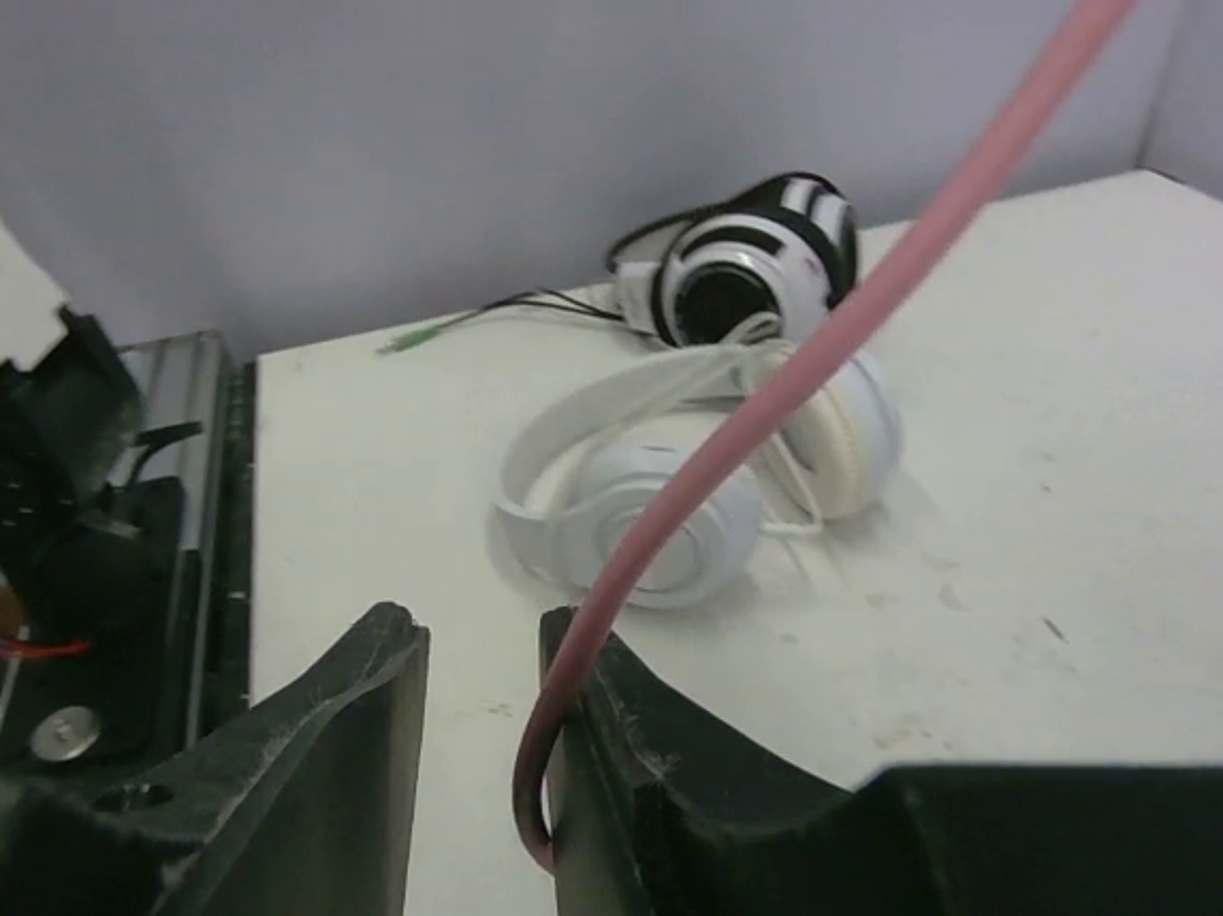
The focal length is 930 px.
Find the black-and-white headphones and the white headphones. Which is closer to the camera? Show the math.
Black-and-white headphones: at (741, 257), depth ≈ 50.2 cm
White headphones: at (835, 449), depth ≈ 41.9 cm
Comparison: 41.9 < 50.2
Closer: white headphones
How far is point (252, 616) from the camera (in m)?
0.464
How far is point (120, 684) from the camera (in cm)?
42.5
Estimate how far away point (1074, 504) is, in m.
0.447
